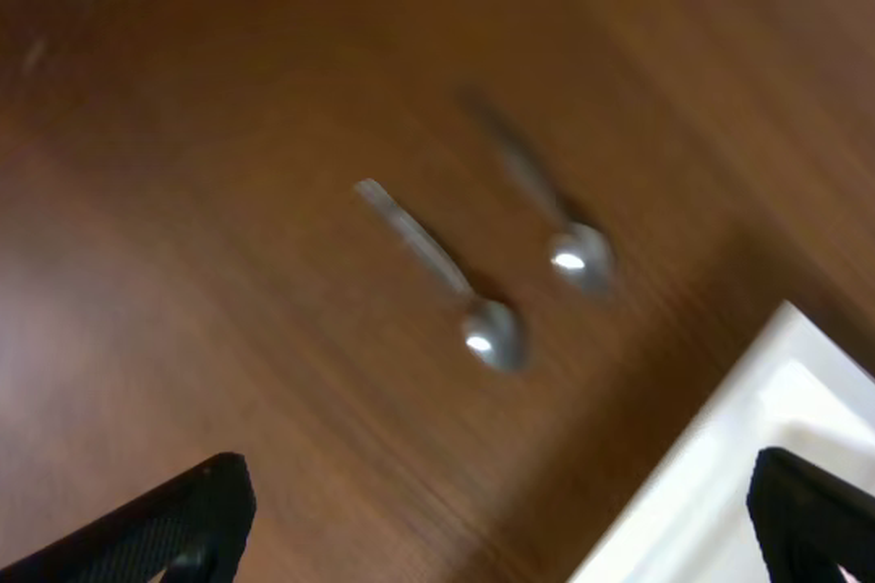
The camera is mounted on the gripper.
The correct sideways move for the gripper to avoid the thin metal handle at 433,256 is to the right.
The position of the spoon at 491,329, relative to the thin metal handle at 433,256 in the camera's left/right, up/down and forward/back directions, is 3.2 centimeters to the right, 4.0 centimeters down and 0.0 centimeters forward.
